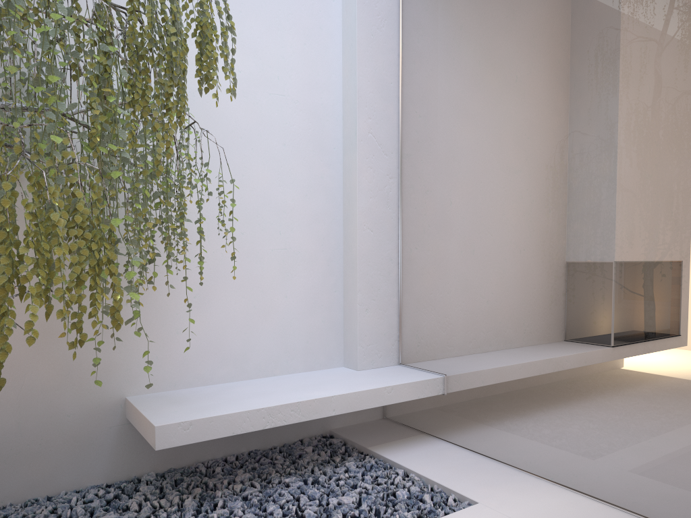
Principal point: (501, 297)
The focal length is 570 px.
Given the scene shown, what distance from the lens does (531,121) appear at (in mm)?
2699

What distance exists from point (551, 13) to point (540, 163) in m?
0.67

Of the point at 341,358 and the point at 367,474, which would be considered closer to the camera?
the point at 367,474

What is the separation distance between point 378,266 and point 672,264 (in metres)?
1.96

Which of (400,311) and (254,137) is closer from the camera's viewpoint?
(254,137)

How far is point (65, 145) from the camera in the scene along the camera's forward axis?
56.1 inches

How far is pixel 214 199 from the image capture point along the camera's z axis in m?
3.04

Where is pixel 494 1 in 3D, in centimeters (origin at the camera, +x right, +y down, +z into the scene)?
(-8, -150, 286)

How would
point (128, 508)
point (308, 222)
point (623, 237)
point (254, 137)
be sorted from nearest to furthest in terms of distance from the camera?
point (623, 237) → point (128, 508) → point (254, 137) → point (308, 222)

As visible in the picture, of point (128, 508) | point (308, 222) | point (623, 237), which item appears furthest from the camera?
point (308, 222)

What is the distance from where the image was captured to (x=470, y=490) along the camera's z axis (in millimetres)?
2606

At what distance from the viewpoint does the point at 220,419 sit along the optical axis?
2482mm

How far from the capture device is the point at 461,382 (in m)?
3.18

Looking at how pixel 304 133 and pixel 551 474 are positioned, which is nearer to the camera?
pixel 551 474

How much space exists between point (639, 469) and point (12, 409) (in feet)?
9.08

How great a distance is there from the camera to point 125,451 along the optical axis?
283 cm

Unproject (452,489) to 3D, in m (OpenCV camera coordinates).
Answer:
(-0.23, 0.89, 2.61)

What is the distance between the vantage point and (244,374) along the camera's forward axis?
3.19 m

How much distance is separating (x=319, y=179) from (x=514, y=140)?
1327mm

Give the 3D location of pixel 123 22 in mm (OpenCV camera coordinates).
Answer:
(-1295, -919, 1896)

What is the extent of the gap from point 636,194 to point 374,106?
1.92 meters

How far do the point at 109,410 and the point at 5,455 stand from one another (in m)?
0.41

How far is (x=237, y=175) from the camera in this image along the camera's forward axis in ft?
10.2
